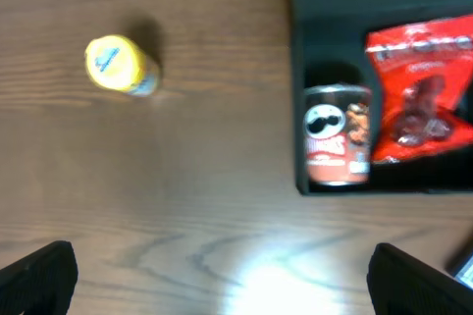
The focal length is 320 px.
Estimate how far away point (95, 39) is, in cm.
44.0
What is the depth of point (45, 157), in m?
0.452
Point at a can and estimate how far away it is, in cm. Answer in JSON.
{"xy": [338, 102], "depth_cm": 32.8}
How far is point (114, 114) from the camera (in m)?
0.436
